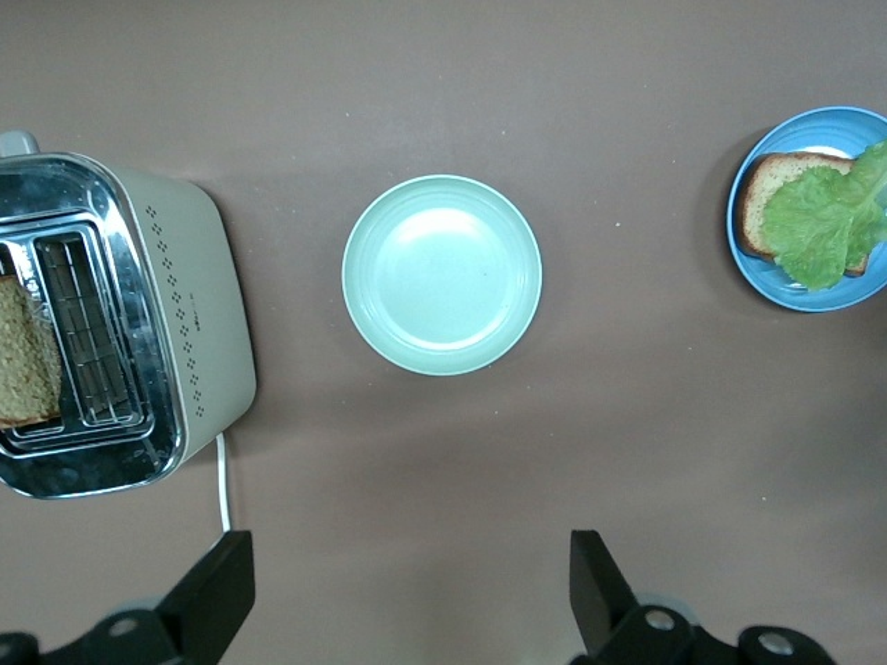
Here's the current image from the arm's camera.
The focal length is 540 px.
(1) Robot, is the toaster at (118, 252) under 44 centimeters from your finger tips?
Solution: yes
